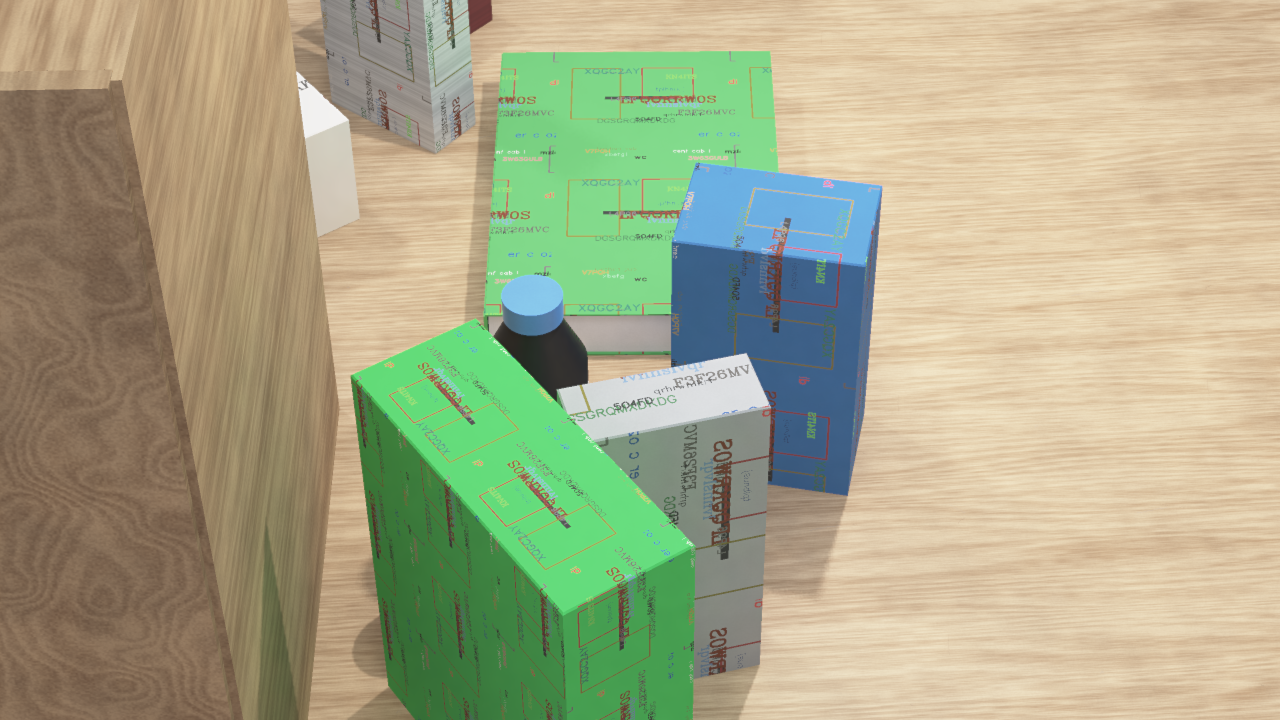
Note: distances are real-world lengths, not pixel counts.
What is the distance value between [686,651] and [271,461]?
0.667 ft

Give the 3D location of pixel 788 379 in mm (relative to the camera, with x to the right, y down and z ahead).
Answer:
(75, 10, 1208)

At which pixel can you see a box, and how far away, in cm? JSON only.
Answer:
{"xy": [783, 305], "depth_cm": 117.5}

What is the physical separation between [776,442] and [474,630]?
27.1 centimetres

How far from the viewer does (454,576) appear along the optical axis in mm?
1013

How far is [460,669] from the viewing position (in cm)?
105.8

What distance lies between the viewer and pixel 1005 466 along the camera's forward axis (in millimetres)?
1272

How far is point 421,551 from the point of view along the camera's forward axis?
103.7 cm

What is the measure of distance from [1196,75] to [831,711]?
0.57 meters

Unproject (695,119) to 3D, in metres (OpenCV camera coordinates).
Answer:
(0.034, -0.145, 1.444)

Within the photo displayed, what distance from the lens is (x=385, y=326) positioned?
1356 millimetres

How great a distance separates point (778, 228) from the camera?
1.17 meters

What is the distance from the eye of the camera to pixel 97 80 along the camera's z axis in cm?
73.8

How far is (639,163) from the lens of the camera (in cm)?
141.3

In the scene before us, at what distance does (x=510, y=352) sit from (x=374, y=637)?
0.16 metres

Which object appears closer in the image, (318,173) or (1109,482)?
(1109,482)

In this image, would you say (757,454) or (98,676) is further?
(757,454)

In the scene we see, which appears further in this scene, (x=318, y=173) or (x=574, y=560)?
(x=318, y=173)
